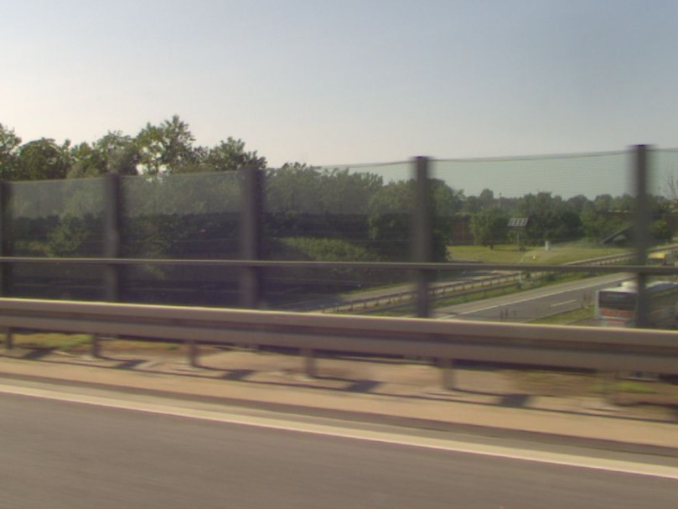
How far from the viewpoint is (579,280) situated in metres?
7.92

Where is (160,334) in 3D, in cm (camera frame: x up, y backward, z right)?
(-78, -817, -181)

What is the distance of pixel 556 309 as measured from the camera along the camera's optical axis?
26.7 ft

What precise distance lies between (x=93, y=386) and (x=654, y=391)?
504cm

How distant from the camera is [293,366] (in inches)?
338

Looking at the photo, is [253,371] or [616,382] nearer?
[616,382]

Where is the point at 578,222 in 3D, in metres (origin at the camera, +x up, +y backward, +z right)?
(0.29, -8.00, 2.20)

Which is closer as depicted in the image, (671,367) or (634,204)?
(671,367)

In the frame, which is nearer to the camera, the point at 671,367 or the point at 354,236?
the point at 671,367

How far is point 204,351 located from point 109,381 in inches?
59.2

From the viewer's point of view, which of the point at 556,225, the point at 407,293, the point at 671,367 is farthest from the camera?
the point at 407,293

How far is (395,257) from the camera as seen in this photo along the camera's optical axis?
28.9ft

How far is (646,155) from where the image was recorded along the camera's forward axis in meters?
7.59

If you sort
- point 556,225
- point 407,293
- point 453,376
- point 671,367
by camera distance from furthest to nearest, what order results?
point 407,293
point 556,225
point 453,376
point 671,367

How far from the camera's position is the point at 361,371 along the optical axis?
8268 mm

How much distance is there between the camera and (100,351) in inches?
357

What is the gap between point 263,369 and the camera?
851cm

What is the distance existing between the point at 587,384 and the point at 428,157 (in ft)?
8.27

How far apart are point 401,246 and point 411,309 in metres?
0.63

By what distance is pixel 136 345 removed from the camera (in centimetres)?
953

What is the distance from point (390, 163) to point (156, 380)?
3.20 metres

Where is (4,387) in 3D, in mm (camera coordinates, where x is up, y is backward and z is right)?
(-1280, -7856, -3313)

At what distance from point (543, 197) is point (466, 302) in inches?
49.6
